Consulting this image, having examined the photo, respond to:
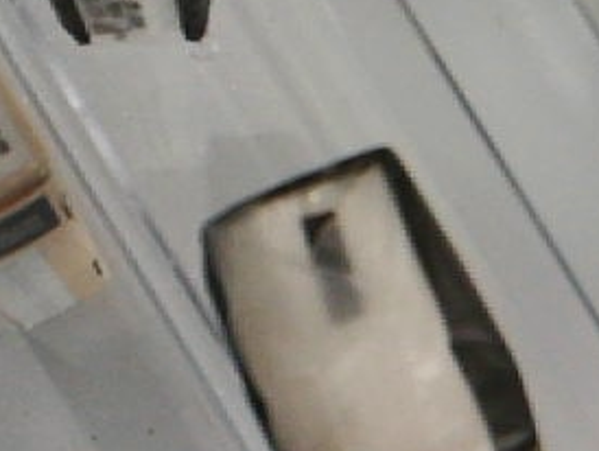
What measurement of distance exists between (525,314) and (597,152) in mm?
49

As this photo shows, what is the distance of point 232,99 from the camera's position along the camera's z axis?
277 mm

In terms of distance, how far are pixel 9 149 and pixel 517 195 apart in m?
0.14

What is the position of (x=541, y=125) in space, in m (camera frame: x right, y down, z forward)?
(0.064, -0.027, 0.284)

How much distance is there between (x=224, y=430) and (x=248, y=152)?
69 mm

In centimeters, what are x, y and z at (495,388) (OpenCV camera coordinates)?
(1.8, 1.5, 9.6)

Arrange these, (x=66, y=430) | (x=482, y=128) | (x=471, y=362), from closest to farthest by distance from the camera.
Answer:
(x=471, y=362), (x=66, y=430), (x=482, y=128)

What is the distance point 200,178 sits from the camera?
27.2 cm

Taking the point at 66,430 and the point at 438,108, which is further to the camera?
the point at 438,108

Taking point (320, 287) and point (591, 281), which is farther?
point (591, 281)

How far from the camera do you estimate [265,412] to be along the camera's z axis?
9.9 cm

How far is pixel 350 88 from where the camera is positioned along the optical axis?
0.924ft

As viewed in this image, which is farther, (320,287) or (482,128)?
(482,128)

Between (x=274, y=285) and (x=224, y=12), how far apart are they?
194mm

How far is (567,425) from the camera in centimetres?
26.5

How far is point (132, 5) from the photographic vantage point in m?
0.18

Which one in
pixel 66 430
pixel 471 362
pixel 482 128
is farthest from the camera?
pixel 482 128

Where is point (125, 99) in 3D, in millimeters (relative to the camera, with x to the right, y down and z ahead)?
(-42, -30, 274)

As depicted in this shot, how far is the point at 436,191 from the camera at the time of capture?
10.89 inches

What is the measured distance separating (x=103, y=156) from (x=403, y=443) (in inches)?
7.35

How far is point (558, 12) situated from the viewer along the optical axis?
292mm

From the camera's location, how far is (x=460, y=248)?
0.27 meters

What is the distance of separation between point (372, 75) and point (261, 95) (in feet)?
0.10
